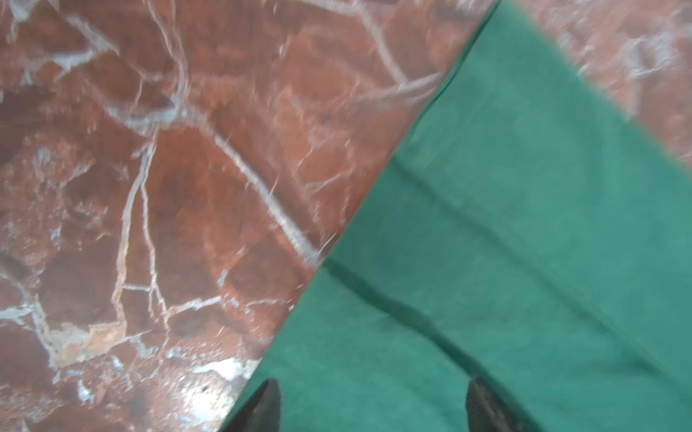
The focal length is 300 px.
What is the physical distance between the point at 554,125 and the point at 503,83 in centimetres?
4.3

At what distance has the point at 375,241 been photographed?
0.560 ft

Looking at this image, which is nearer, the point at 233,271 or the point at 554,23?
the point at 233,271

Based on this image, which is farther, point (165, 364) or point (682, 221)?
point (682, 221)

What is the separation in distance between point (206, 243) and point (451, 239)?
13.7 cm

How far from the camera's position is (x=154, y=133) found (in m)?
0.171

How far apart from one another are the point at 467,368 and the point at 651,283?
0.455 ft

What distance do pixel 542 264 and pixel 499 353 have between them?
2.29 inches

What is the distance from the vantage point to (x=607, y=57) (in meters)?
0.192

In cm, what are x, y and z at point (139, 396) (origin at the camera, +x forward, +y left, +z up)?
(15.7, 10.3, -8.5)

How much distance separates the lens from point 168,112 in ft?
0.567

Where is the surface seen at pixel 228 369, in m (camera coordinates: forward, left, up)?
(0.160, 0.061, -0.076)

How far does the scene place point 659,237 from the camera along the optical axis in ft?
0.592

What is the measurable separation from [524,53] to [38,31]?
27.6cm

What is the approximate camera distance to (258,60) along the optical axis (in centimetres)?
17.8

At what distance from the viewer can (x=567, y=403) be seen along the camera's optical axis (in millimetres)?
166

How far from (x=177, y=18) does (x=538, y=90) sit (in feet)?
0.724

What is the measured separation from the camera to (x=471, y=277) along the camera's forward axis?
0.171 metres

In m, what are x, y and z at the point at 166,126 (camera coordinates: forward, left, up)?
(0.172, 0.095, 0.044)

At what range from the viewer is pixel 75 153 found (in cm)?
16.8

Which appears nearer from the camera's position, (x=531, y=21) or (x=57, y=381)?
(x=57, y=381)
